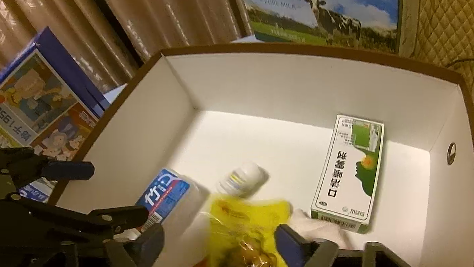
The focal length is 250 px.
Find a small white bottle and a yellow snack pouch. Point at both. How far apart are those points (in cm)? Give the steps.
Small white bottle: at (243, 182), depth: about 26.0 cm
Yellow snack pouch: at (247, 265), depth: about 20.5 cm
Difference across the image: about 6.9 cm
Depth difference = 26.0 - 20.5 = 5.5 cm
Distance = sqrt(difference across the image^2 + depth difference^2) = sqrt(6.9^2 + 5.5^2) = 8.8 cm
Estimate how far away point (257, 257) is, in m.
0.205
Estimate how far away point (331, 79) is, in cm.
21.7
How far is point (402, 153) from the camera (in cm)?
23.0
